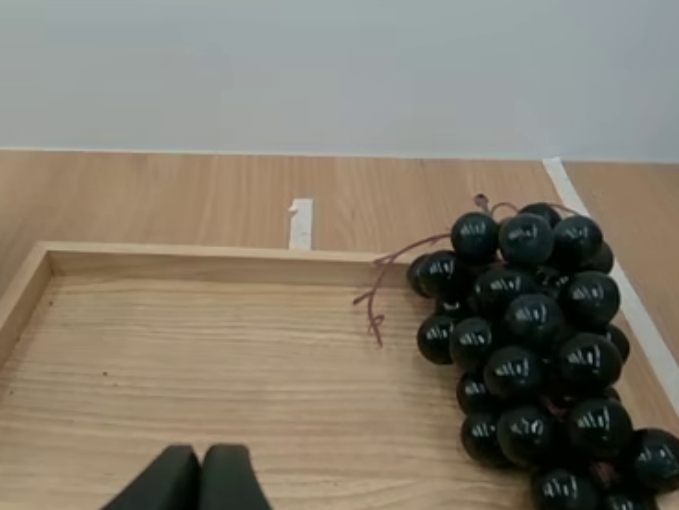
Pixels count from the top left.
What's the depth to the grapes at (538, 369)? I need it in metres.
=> 0.249m
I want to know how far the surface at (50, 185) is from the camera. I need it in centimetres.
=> 44.0cm
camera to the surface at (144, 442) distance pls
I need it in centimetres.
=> 26.3cm
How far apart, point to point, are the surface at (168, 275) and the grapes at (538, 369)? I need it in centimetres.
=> 18.2cm
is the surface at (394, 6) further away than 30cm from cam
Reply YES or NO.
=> YES
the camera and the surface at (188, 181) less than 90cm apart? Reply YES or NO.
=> YES
